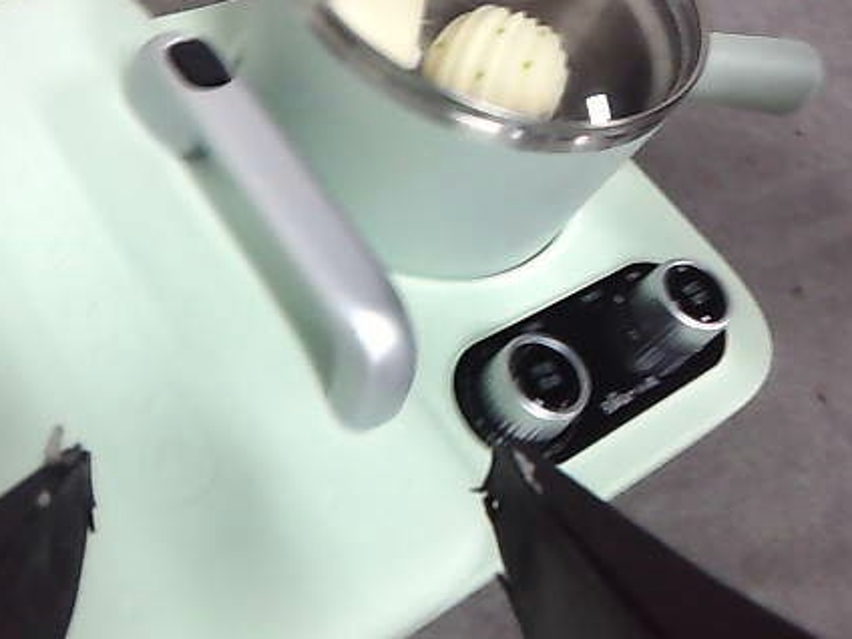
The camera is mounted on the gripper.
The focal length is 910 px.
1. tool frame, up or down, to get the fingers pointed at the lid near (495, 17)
It's up in the gripper's frame.
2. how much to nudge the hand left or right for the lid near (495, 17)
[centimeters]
Around 7.5 centimeters right.
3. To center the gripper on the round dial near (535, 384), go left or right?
Right!
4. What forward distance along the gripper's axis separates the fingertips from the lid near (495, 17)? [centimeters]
That'd be 25.3 centimeters.
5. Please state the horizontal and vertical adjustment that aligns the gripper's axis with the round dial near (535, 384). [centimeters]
Go 8.1 centimeters right and 8.1 centimeters down.
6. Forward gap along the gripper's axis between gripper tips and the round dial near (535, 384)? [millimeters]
Something like 173 millimeters.
